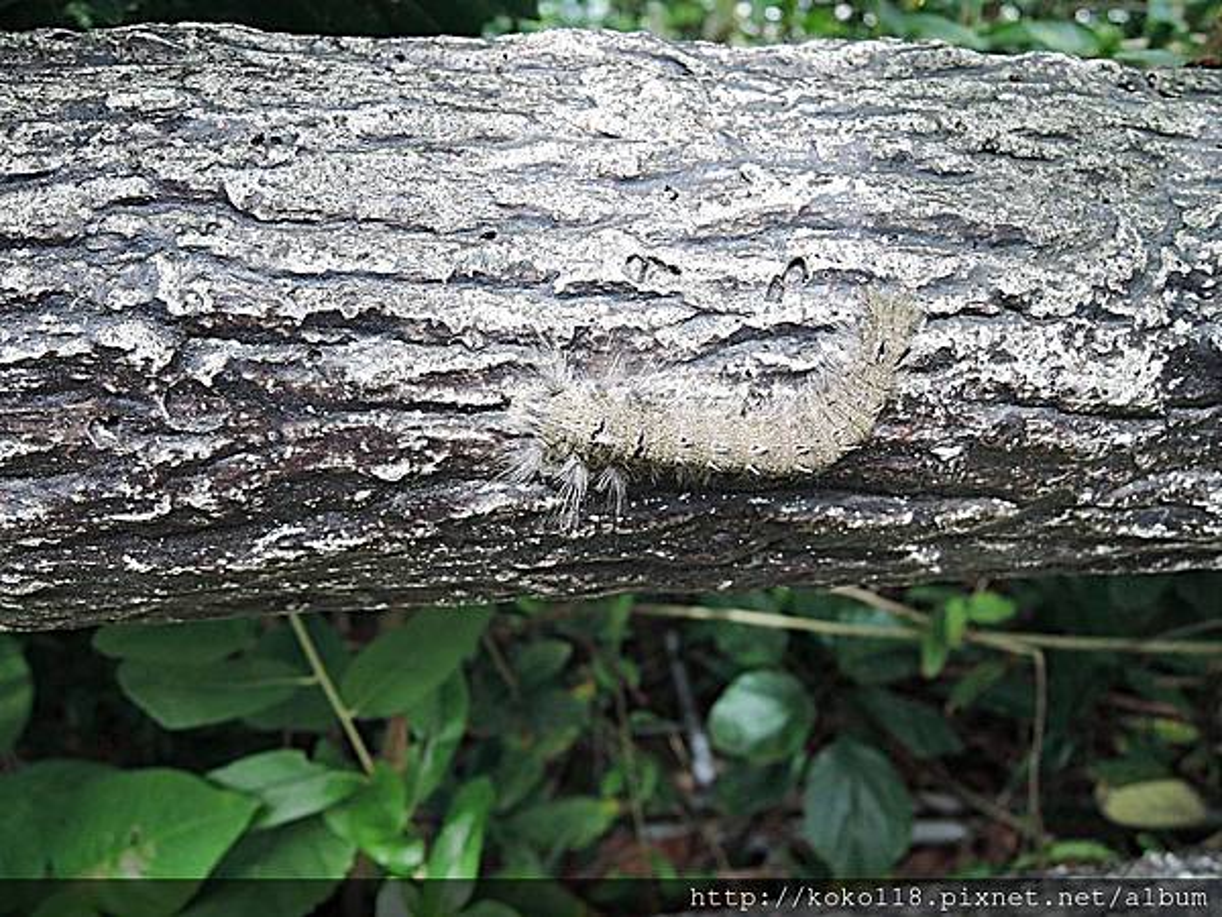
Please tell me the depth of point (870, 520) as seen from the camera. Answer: 30.4 centimetres
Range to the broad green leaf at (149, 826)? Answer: 36.3 centimetres
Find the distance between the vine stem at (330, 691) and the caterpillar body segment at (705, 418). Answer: 13.2 centimetres
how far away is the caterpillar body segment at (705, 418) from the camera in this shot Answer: 28.9 centimetres
